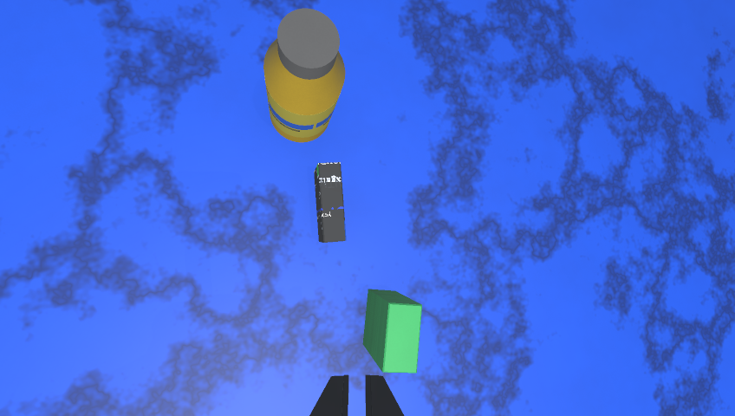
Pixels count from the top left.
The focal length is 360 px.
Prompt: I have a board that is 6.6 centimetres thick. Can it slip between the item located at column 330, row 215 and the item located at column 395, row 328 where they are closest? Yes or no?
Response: No.

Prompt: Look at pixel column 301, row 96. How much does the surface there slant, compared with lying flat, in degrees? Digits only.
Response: 65

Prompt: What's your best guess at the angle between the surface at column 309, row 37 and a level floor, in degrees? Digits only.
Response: 0

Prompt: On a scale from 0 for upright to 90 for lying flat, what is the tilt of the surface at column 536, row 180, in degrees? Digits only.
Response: 90

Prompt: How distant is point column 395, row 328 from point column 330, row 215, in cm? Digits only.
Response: 8.5

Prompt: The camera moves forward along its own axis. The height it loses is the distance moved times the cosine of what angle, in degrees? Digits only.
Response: 13

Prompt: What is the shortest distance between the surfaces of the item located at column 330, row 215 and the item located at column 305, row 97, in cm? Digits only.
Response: 2.4

